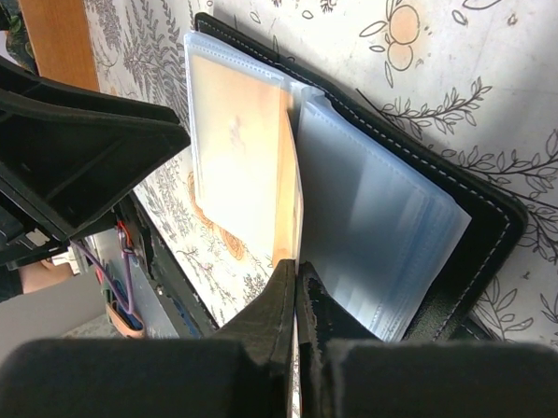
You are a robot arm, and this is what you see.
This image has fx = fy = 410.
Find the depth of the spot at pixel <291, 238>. 15 centimeters
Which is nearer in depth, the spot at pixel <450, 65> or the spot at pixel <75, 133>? the spot at pixel <450, 65>
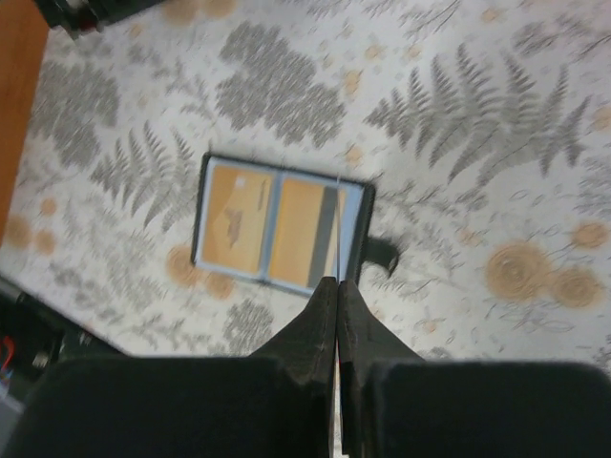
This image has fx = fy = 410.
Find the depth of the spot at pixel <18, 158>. 46 centimeters
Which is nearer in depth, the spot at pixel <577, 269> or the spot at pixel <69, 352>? the spot at pixel <577, 269>
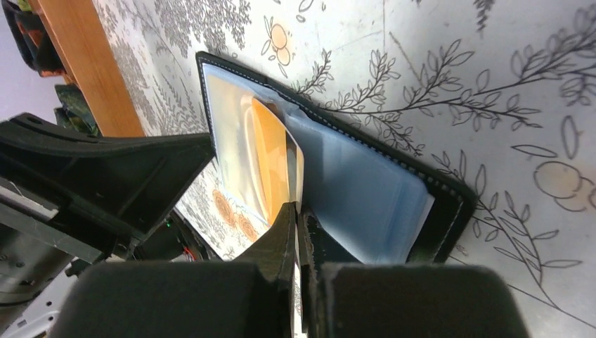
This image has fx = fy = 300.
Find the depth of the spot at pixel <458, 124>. 8 centimeters
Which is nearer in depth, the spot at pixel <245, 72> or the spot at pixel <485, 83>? the spot at pixel <485, 83>
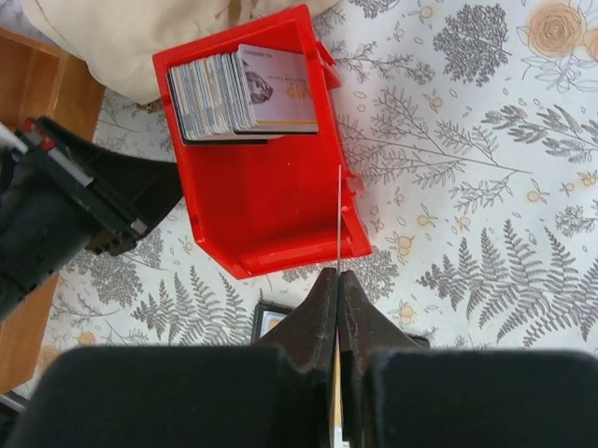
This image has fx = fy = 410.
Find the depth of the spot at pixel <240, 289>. 39 centimeters
